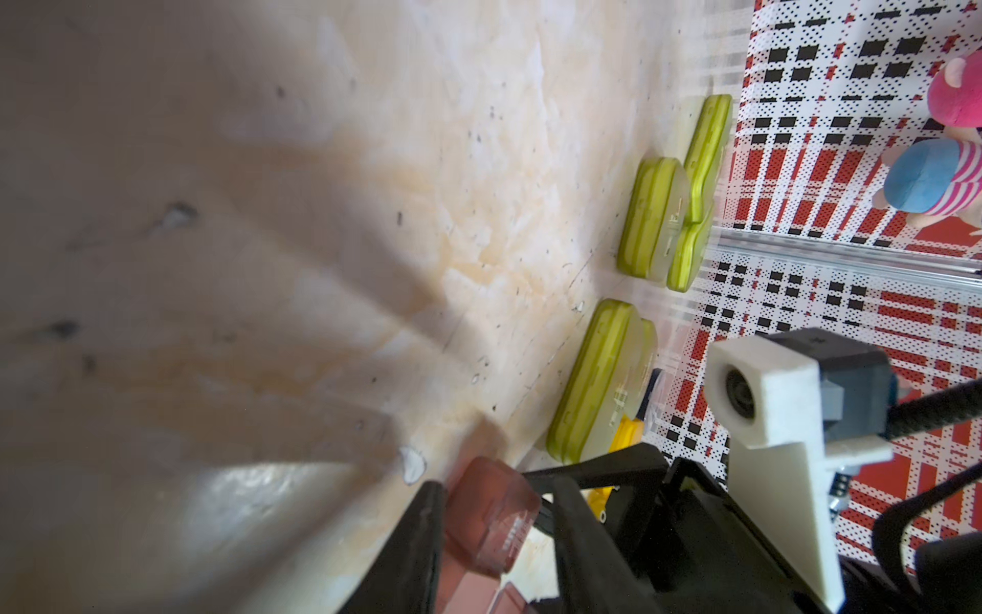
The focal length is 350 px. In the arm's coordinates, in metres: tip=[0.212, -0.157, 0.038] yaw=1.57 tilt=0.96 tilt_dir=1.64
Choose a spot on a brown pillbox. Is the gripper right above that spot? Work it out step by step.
Brown pillbox: pixel (489, 526)
Where the gripper would land: (425, 451)
Offset right in the picture ≈ 0.006 m
Offset up in the picture ≈ -0.023 m
Picture right, in the arm's axes = (cos(yaw), sin(yaw)) = (cos(1.57), sin(1.57)) = (0.001, 1.000)
Picture up, in the arm's axes = (-sin(yaw), cos(yaw)) = (-1.000, 0.001)
Move = offset right × picture right + offset up × picture up = 0.006 × (0.001, 1.000) + (-0.023) × (-1.000, 0.001) = (0.023, 0.006) m
Target = tip + move = (0.212, -0.157) + (0.023, 0.006) = (0.235, -0.151) m
Length of the move = √(0.023² + 0.006²) = 0.024 m
Lined up (within 0.02 m)? 0.024 ≥ 0.02, so no
